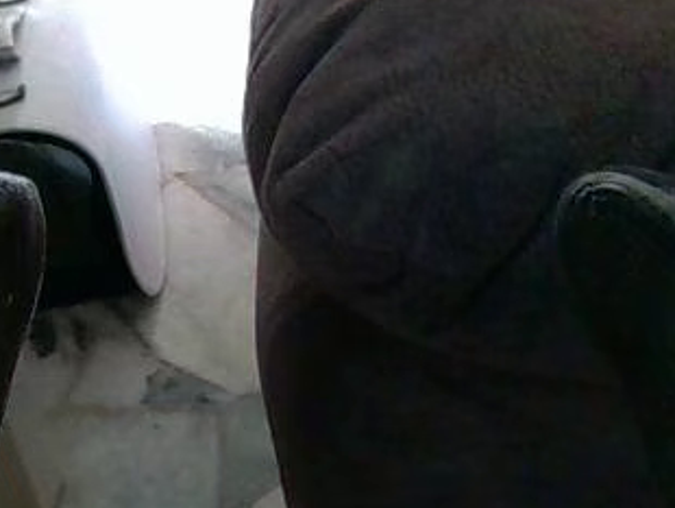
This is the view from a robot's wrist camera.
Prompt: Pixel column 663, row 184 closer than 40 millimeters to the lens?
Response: no

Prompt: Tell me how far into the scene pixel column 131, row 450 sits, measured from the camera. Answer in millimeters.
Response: Close to 801 millimeters.

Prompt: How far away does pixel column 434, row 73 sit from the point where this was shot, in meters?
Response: I'd estimate 0.224 meters.

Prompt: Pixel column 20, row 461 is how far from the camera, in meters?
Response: Pixel column 20, row 461 sits about 0.672 meters away.

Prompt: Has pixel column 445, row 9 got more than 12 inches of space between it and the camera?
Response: no

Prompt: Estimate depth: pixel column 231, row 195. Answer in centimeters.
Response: Estimated at 103.6 centimeters.

